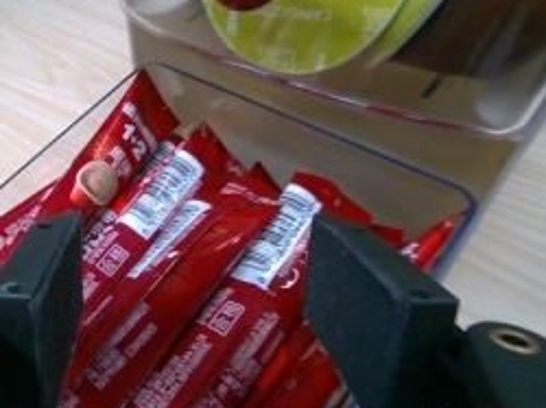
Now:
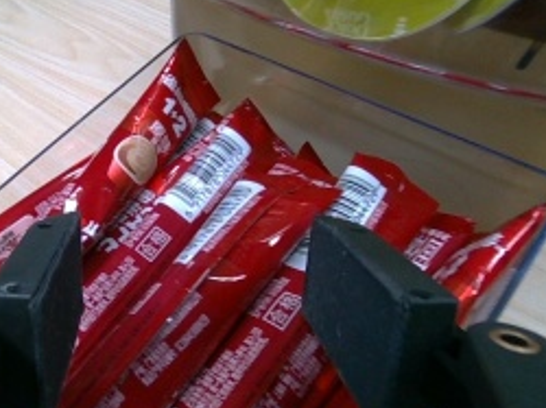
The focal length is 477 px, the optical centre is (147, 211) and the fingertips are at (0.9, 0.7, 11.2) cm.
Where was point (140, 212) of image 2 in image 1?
[103, 231]
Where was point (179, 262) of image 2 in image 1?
[130, 276]
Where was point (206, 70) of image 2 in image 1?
[165, 97]
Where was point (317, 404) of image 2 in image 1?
[259, 402]
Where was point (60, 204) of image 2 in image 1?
[27, 225]
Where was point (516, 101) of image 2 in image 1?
[430, 129]
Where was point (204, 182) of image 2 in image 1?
[160, 202]
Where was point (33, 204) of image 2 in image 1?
[4, 225]
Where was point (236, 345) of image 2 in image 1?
[183, 351]
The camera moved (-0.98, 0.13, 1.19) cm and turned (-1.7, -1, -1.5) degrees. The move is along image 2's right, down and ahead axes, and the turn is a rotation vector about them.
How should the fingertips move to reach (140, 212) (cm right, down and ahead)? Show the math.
Same point in image 1: (103, 231)
Lens distortion: small
Without the rotation = (103, 231) rotated by (1.7, 1, 1.5) degrees = (111, 216)
Shift in x = 111 - 140 = -29 px
Pixels from centre = 111 - 147 = -36 px
Depth = (focal length * move right - pixels from centre * move ahead) / shift = (477 * (-0.98) - (-36) * 1.19) / (-29) = (-467.46 - (-42.84)) / (-29) = -424.62 / (-29) = 14.6 cm
Right of the camera = (x - centre x) * depth / focal length = (140 - 147) * 14.6 / 477 = -0.2 cm
Down from the camera = (y - centre y) * depth / focal length = (212 - 211) * 14.6 / 477 = 0.0 cm
From the fingertips = (right, down, depth) - fingertips = (-0.2, 0.0, 14.6) - (0.9, 0.7, 11.2) = (-1.1, -0.7, 3.4) cm
Between the fingers? no
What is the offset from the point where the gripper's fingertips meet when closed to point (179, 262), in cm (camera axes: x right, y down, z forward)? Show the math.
Same point in image 1: (130, 276)
Lens distortion: small
Without the rotation = (130, 276) rotated by (1.7, 1, 1.5) degrees = (137, 261)
Shift in x = 137 - 179 = -42 px
Pixels from centre = 137 - 147 = -10 px
Depth = (focal length * move right - pixels from centre * move ahead) / shift = (477 * (-0.98) - (-10) * 1.19) / (-42) = (-467.46 - (-11.9)) / (-42) = -455.56 / (-42) = 10.8 cm
Right of the camera = (x - centre x) * depth / focal length = (179 - 147) * 10.8 / 477 = 0.7 cm
Down from the camera = (y - centre y) * depth / focal length = (262 - 211) * 10.8 / 477 = 1.2 cm
From the fingertips = (right, down, depth) - fingertips = (0.7, 1.2, 10.8) - (0.9, 0.7, 11.2) = (-0.2, 0.5, -0.4) cm
Between the fingers? yes
